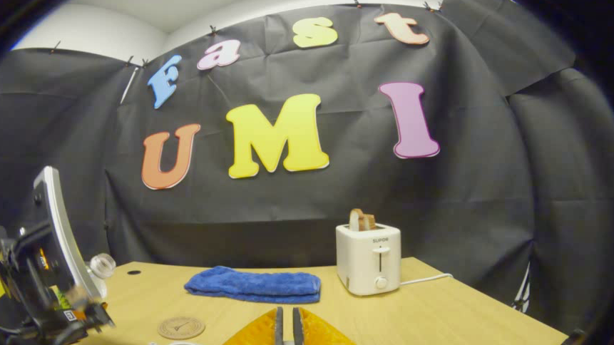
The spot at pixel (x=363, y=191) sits 67.7 cm from the camera.
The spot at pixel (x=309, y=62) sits 84.1 cm from the camera.
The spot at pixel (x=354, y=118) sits 73.5 cm from the camera.
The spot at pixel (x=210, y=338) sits 25.2 cm from the camera.
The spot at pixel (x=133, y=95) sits 99.5 cm from the camera.
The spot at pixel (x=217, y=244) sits 70.3 cm from the camera.
